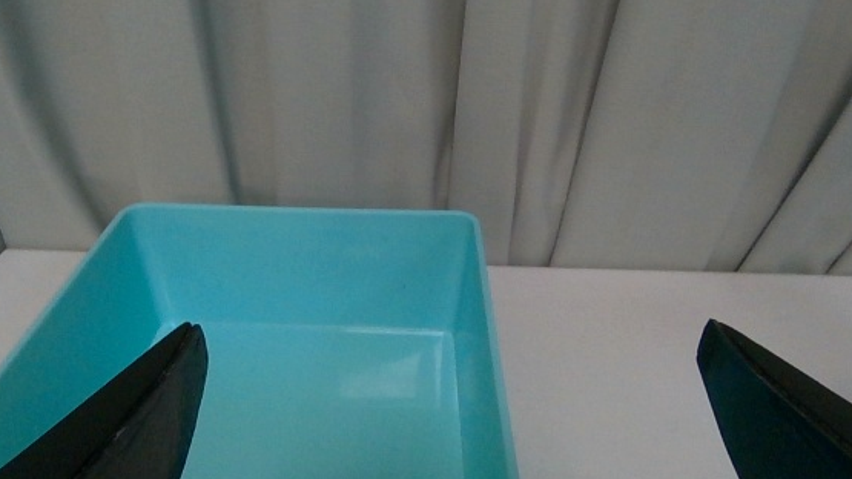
to reach the turquoise bin at column 352, row 436 the gripper should move how much each direction in its frame
Tell me briefly.
Answer:
3.1 cm to the left, 24.8 cm down and 17.8 cm forward.
